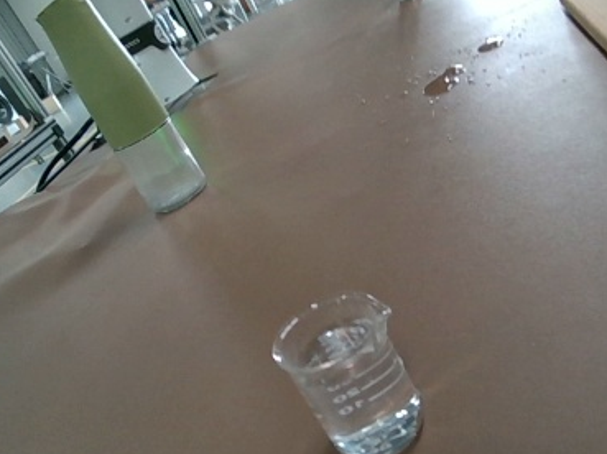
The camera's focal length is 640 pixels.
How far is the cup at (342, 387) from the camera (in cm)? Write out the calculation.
Real span ≈ 4.3 cm
Opposite edges: (313, 409), (395, 351)
Apparent span = √((395 - 313)² + (409 - 351)²) = 100 px
Depth = focal length × real span / apparent span = 640 × 4.3 / 100 = 27.5 cm
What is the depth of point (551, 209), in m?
0.373
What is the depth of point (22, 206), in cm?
106.3
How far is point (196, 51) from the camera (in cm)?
170.5
